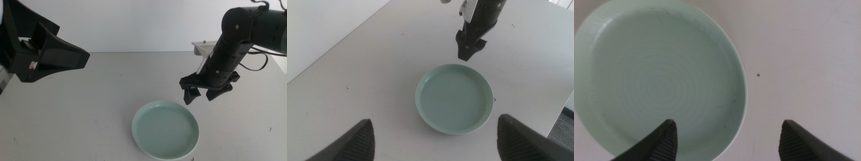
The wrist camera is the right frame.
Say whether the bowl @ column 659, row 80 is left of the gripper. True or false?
True
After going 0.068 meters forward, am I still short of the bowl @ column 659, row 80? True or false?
True
